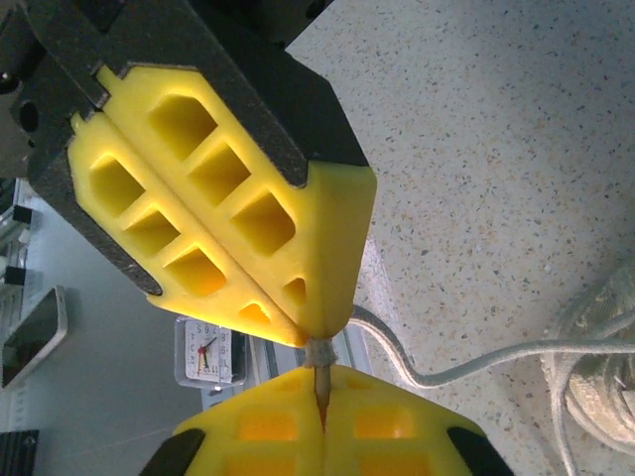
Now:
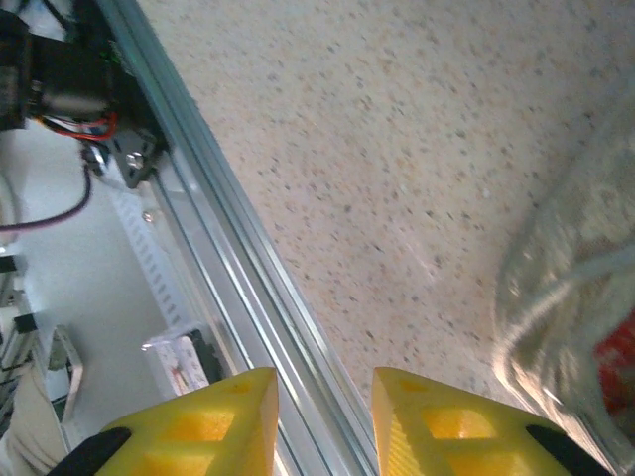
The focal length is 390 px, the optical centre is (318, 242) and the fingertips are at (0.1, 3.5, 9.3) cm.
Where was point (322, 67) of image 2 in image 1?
[436, 145]
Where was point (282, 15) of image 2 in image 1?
[413, 100]
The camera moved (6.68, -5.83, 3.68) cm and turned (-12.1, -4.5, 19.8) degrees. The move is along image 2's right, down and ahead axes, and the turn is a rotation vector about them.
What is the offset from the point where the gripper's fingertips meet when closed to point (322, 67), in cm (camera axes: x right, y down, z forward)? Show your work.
Match in image 1: (436, 145)
Lens distortion: small
With the camera's turn undone = (436, 145) rotated by (12.1, 4.5, -19.8) degrees = (422, 3)
Shift in x = 422 - 322 = 100 px
Pixels from centre = 422 - 318 = 104 px
Depth = (focal length * move right - pixels from centre * move ahead) / shift = (390 * 6.68 - 104 * 3.68) / 100 = (2605.2 - 382.72) / 100 = 2222.48 / 100 = 22.2 cm
Right of the camera = (x - centre x) * depth / focal length = (322 - 318) * 22.2 / 390 = 0.2 cm
Down from the camera = (y - centre y) * depth / focal length = (67 - 242) * 22.2 / 390 = -10.0 cm
Offset = (right, down, depth) - fingertips = (0.2, -10.0, 22.2) - (0.1, 3.5, 9.3) = (0.1, -13.5, 12.9) cm
If I closed now, would that point be between the fingertips? no
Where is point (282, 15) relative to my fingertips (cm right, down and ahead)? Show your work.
Match in image 1: (413, 100)
Lens distortion: small
With the camera's turn undone = (413, 100) rotated by (12.1, 4.5, -19.8) degrees = (382, -39)
Shift in x = 382 - 282 = 100 px
Pixels from centre = 382 - 318 = 64 px
Depth = (focal length * move right - pixels from centre * move ahead) / shift = (390 * 6.68 - 64 * 3.68) / 100 = (2605.2 - 235.52) / 100 = 2369.68 / 100 = 23.7 cm
Right of the camera ≈ -2.3 cm
Down from the camera ≈ -13.9 cm
Offset = (right, down, depth) - fingertips = (-2.3, -13.9, 23.7) - (0.1, 3.5, 9.3) = (-2.4, -17.4, 14.4) cm
If I closed now, would that point be between the fingertips? no
